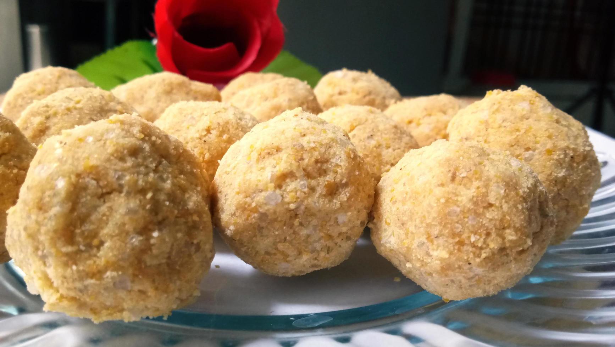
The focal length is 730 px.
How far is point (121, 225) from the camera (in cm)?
15.3
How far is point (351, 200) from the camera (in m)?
0.167
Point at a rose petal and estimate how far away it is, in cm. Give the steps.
Location: (238, 66)
Edges: (196, 80), (260, 37)
Size in pixels = √((260 − 196)² + (80 − 37)²) = 77 px
Real size ≈ 2.9 cm
Distance = focal length × real size / size in pixels = 730 × 2.9 / 77 = 27.5 cm
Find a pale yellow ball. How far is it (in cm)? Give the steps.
Location: (113, 222)
Edges: (60, 310), (165, 135)
Size in pixels = √((165 − 60)² + (310 − 135)²) = 204 px
Real size ≈ 4.3 cm
Distance = focal length × real size / size in pixels = 730 × 4.3 / 204 = 15.4 cm
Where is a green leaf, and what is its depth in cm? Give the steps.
Location: (121, 64)
Edges: (82, 74), (155, 55)
Size in pixels = √((155 − 82)² + (74 − 55)²) = 75 px
Real size ≈ 3.1 cm
Distance = focal length × real size / size in pixels = 730 × 3.1 / 75 = 30.2 cm
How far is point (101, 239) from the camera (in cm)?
15.3
